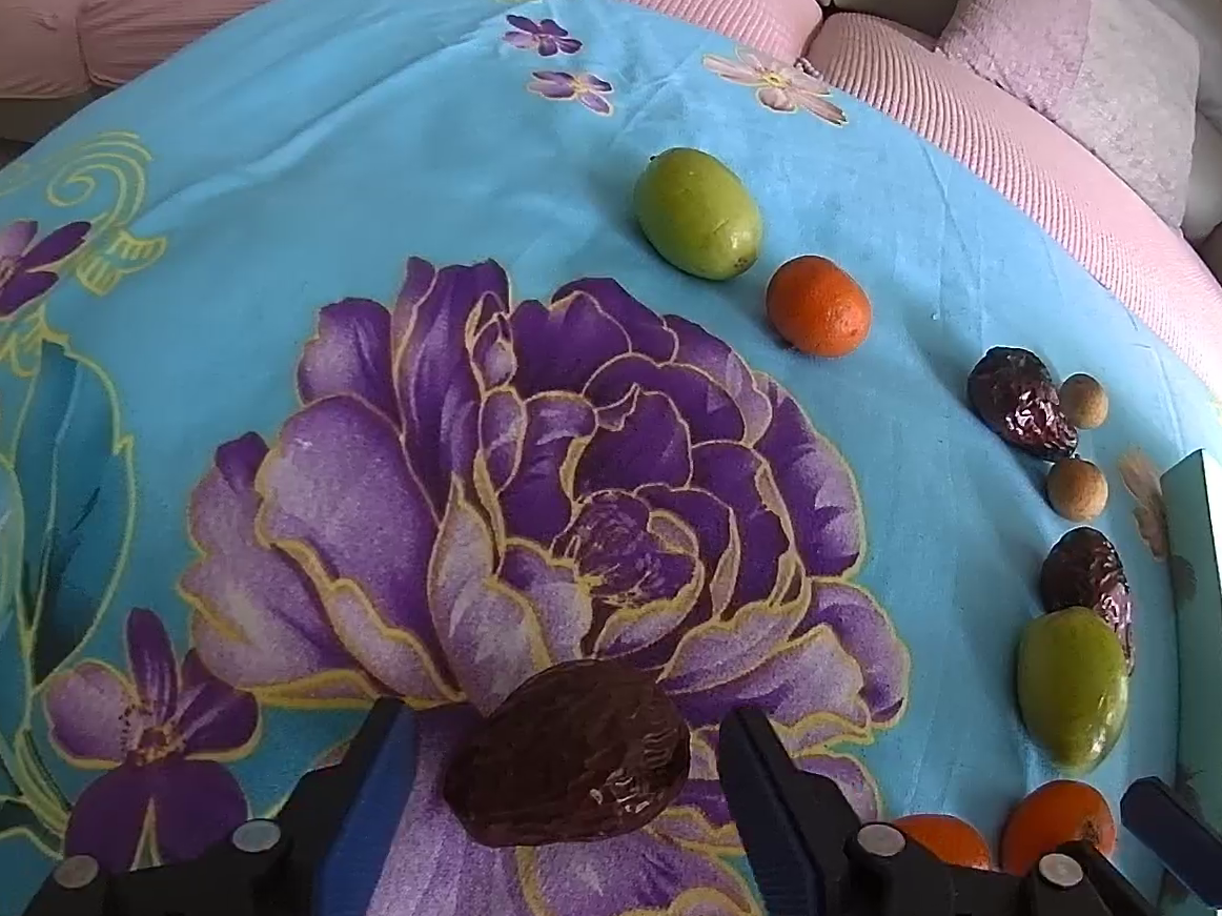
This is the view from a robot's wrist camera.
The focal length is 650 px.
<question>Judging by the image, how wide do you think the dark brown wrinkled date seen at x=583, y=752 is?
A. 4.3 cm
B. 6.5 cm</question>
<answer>A.</answer>
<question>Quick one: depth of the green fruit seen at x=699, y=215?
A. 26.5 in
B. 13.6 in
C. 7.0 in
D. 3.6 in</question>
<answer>C.</answer>
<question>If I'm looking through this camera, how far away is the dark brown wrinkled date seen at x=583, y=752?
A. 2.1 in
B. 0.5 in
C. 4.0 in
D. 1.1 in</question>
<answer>C.</answer>
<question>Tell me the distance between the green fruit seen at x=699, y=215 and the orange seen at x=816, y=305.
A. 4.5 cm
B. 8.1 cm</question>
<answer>A.</answer>
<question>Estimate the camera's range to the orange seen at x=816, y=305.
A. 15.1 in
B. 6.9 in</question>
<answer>B.</answer>
